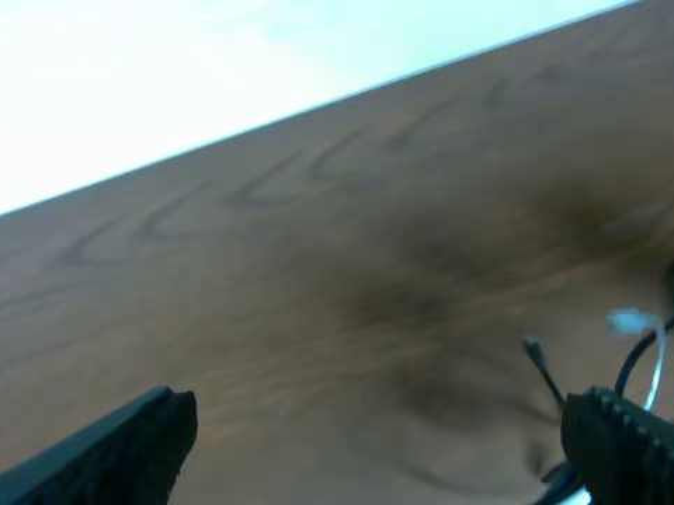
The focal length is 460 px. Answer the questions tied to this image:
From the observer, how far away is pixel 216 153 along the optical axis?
583 mm

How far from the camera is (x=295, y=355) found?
43.5cm

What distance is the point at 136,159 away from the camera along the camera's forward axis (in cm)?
57.8

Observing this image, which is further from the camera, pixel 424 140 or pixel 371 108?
pixel 371 108

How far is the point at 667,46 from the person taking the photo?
0.561 meters

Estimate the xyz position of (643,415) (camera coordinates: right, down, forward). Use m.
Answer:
(0.053, 0.028, 0.073)

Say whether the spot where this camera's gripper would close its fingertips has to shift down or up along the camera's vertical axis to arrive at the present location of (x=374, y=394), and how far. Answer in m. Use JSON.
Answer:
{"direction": "down", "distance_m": 0.093}

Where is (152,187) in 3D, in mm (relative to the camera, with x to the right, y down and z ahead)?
(-219, -78, 570)

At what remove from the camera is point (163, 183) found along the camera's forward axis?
1.876 feet

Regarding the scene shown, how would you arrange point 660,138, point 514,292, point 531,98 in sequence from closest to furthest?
point 514,292
point 660,138
point 531,98

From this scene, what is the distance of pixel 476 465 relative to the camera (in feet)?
1.190

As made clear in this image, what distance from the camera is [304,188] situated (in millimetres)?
534

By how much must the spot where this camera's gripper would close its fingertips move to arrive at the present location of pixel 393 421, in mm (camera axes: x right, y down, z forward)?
(41, 113, 296)

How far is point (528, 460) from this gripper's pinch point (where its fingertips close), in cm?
33.0

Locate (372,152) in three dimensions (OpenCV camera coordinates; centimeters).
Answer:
(4.4, -12.0, 54.5)

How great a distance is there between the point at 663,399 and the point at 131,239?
21.86 inches

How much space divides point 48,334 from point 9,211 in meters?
0.190

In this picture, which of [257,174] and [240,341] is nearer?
[240,341]

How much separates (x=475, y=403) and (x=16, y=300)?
0.486 meters

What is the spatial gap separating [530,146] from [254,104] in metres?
0.333

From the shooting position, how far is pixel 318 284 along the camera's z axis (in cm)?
47.0

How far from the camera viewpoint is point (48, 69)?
46.3 centimetres

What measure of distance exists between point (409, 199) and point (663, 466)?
17.68 inches

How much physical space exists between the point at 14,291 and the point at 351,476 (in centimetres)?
41.4

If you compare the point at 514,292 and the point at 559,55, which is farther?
the point at 559,55

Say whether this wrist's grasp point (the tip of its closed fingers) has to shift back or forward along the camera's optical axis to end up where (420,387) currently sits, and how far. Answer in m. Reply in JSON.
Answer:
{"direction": "forward", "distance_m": 0.306}

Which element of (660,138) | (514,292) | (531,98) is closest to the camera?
(514,292)
